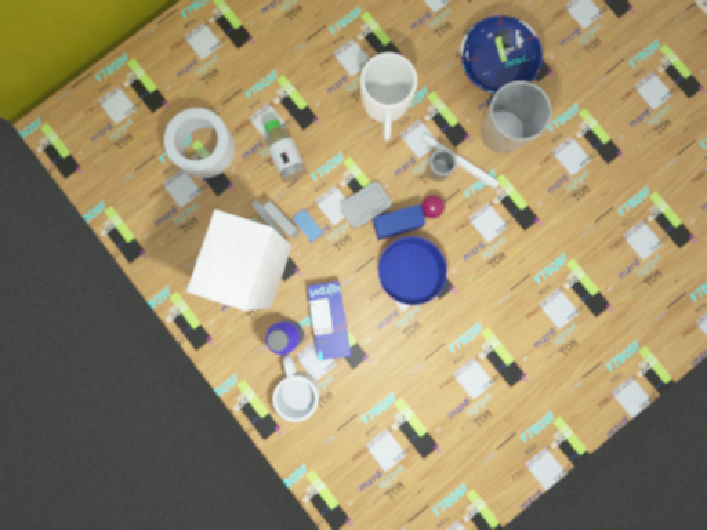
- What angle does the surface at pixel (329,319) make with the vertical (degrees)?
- ~90 degrees
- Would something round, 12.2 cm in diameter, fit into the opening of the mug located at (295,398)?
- no
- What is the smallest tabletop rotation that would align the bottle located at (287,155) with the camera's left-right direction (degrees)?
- ~66 degrees
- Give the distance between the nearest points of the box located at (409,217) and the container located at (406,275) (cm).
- ~1.2 cm
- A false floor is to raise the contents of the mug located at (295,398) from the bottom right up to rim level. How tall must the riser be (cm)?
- ~6.5 cm
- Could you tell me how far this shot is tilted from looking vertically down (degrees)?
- ~4 degrees
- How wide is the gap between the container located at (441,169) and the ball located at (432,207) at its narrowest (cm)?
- ~2.9 cm
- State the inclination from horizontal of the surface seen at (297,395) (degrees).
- ~0 degrees
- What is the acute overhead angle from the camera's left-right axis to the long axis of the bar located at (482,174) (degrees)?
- ~34 degrees
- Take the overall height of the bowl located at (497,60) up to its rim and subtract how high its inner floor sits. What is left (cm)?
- ~3.4 cm
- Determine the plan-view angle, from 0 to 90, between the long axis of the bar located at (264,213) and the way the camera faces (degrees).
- ~38 degrees
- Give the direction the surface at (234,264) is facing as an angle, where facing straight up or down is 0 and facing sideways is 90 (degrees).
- ~0 degrees
